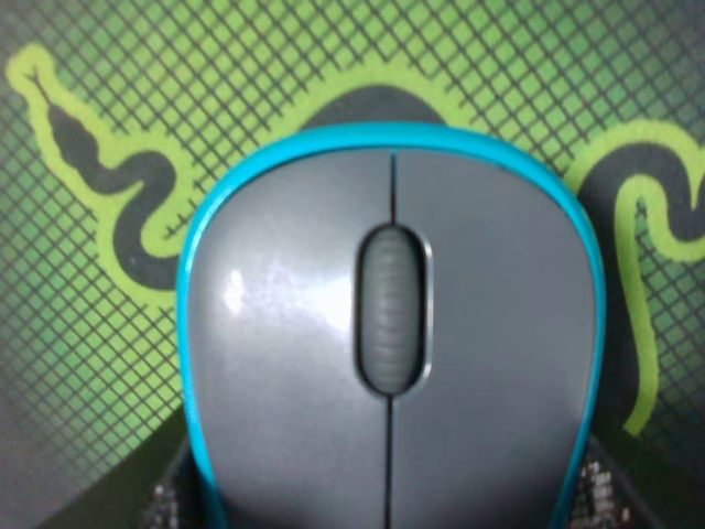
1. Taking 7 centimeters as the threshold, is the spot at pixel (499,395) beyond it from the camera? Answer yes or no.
Yes.
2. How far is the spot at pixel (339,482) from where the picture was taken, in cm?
11.1 centimeters.
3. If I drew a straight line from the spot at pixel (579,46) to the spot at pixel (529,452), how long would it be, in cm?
8.1 centimeters.
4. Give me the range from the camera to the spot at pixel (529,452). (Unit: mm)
112 millimeters.
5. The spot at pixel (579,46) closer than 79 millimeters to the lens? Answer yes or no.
No.
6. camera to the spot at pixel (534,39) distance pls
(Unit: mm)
137 millimeters.
